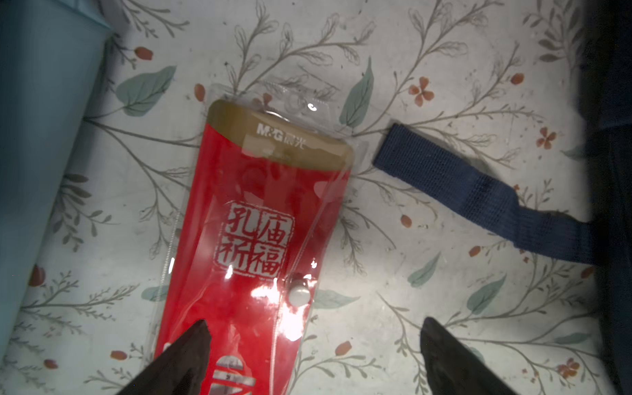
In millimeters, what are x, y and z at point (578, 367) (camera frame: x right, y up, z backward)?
(186, -113, -164)

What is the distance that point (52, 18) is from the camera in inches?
3.48

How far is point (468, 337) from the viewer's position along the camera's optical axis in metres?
0.152

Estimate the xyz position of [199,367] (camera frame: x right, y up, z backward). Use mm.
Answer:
(-44, -61, -87)

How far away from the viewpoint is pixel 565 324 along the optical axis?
0.158m

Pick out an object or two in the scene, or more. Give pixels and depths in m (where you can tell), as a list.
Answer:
- red packet (255, 214): 0.122 m
- light blue pouch (31, 137)
- navy strap (447, 180): 0.129 m

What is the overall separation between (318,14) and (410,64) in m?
0.055

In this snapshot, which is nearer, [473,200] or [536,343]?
[473,200]

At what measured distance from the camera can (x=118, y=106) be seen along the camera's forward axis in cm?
11.6

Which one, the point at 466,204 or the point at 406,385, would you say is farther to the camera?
the point at 406,385

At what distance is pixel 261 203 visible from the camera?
122mm

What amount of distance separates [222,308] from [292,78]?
123 mm

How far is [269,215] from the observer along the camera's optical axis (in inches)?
4.84

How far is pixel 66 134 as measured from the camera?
0.102 m

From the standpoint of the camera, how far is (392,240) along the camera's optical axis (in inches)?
5.48

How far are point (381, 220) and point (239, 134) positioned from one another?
0.299 feet

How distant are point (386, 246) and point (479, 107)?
0.092 meters

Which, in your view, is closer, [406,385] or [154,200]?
[154,200]
